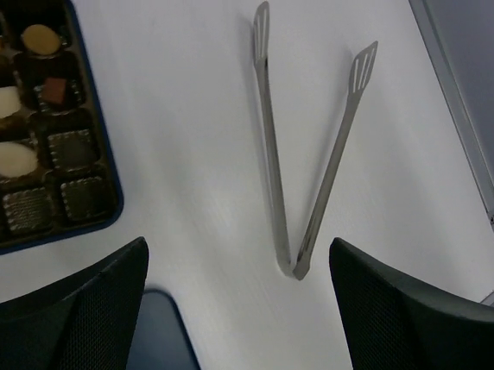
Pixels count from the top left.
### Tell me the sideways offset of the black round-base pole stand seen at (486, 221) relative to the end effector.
I'd need a view that shows the black round-base pole stand, and this one doesn't.

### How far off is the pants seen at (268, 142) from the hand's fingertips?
I don't see the pants anywhere in the frame.

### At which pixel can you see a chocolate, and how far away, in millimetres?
(8, 157), 252 mm

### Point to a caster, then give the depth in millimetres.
I don't see a caster.

